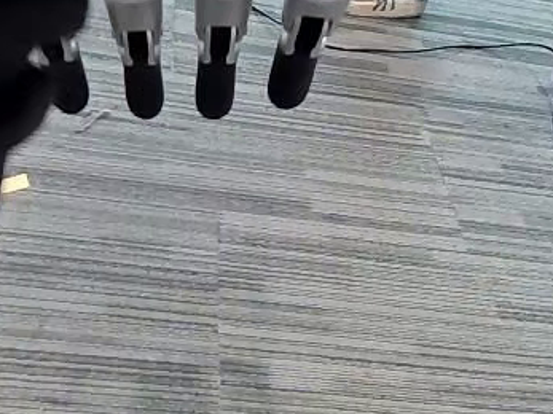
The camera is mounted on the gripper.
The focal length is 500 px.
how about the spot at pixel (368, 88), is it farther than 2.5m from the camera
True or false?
False.
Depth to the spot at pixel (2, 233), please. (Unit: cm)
61.6cm.
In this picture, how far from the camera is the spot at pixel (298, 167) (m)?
0.845m.
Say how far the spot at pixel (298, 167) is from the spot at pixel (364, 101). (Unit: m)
0.249m.
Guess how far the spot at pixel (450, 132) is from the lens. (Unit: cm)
100.8cm.
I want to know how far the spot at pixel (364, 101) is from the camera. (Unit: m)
1.004m.
